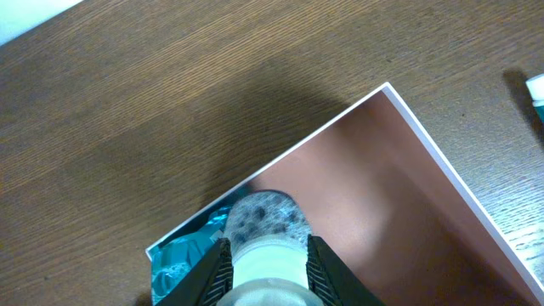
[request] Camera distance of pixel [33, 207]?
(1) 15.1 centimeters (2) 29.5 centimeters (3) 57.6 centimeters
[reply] (2) 29.5 centimeters
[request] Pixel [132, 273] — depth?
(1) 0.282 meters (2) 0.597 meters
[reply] (1) 0.282 meters
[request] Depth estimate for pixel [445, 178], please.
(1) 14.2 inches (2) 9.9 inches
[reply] (2) 9.9 inches
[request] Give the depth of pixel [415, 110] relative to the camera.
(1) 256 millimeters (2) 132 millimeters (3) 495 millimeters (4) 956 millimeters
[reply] (1) 256 millimeters
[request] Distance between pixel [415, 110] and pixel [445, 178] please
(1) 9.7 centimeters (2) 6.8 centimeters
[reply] (2) 6.8 centimeters
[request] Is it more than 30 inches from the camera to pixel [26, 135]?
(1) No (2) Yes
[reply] (1) No
